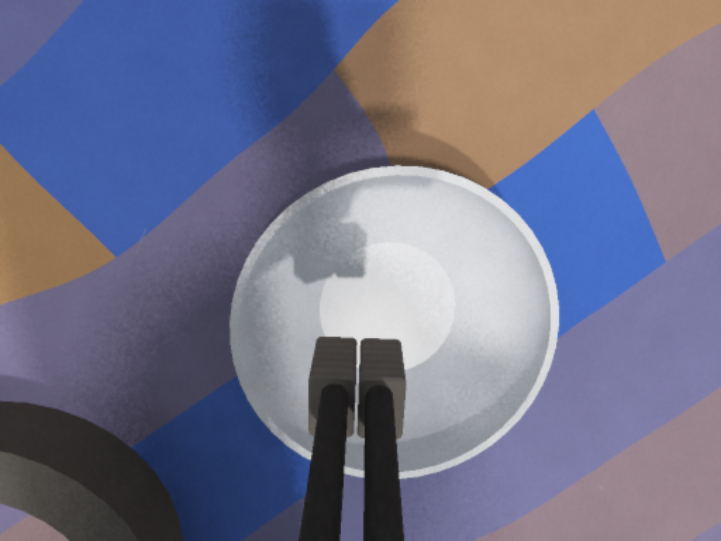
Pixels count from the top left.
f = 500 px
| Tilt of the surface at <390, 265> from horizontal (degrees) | 0 deg |
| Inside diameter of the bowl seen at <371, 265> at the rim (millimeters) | 85mm |
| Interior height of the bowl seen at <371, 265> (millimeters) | 22mm |
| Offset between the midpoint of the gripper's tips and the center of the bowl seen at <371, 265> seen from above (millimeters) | 12mm |
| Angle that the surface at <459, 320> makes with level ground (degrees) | 26 deg |
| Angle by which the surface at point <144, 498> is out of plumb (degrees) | 0 deg |
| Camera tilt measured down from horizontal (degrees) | 76 deg |
